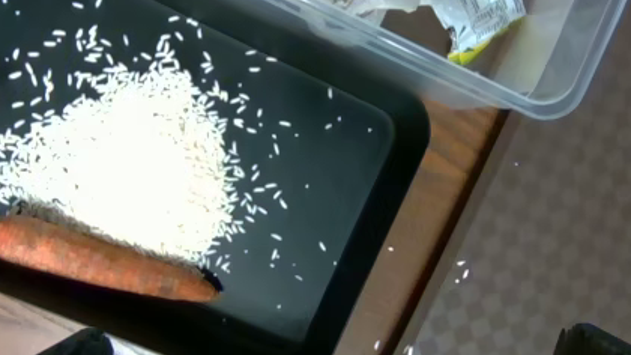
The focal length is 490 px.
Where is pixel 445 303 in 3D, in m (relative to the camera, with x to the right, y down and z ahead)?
(0.085, 0.082, 0.316)

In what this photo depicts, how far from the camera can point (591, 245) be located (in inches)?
12.78

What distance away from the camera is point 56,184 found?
29.0 cm

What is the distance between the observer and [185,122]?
11.66 inches

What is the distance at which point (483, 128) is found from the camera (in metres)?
0.32

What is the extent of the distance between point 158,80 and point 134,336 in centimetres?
14.9

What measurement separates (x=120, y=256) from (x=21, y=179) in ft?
0.24

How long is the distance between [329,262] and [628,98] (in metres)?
0.23

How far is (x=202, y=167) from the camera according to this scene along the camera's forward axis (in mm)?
298

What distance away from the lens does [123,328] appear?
280mm

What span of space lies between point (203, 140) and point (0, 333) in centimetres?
16.5

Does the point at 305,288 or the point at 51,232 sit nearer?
the point at 51,232

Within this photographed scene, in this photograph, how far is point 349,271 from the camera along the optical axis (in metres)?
0.30

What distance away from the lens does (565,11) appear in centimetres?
25.4

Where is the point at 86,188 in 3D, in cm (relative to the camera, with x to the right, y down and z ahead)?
(-13.5, 0.7, 29.1)

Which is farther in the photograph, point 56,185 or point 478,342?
point 478,342

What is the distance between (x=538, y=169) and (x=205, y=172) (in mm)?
216

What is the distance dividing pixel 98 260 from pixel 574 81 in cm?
26.2

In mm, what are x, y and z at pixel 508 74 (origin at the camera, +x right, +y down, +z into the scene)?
(114, -60, 283)

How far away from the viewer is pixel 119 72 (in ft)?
0.96

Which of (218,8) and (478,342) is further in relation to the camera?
(478,342)
